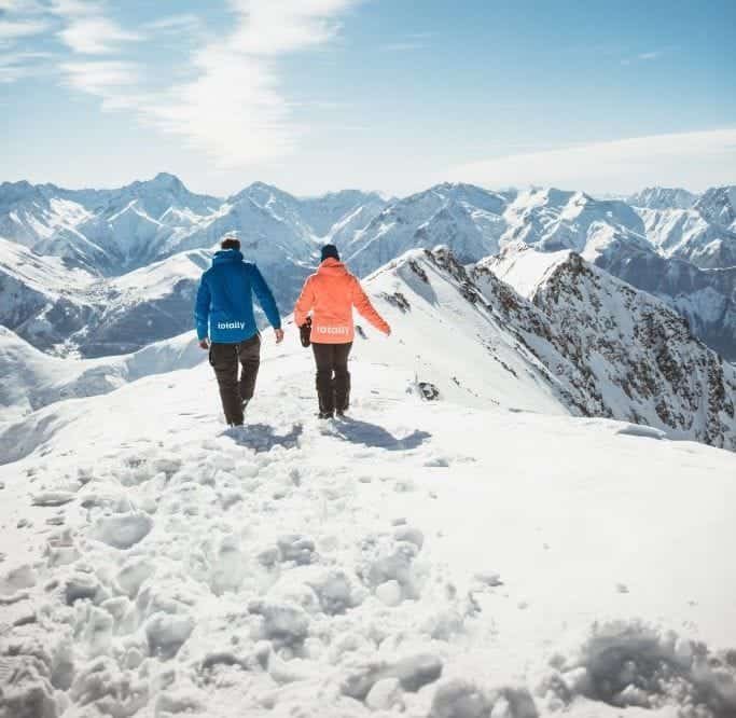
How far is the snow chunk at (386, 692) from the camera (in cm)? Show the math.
Endpoints: (366, 696), (401, 696)
True size: about 22.9 cm
Apparent size = 401 - 366 = 35 px
Focal length: about 570 px
Depth = focal length * true size / apparent size = 570 * 22.9 / 35 = 372.9 cm
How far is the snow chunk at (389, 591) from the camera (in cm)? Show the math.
Endpoints: (375, 593), (402, 593)
True size: about 21.8 cm
Apparent size = 402 - 375 = 27 px
Depth = focal length * true size / apparent size = 570 * 21.8 / 27 = 460.2 cm
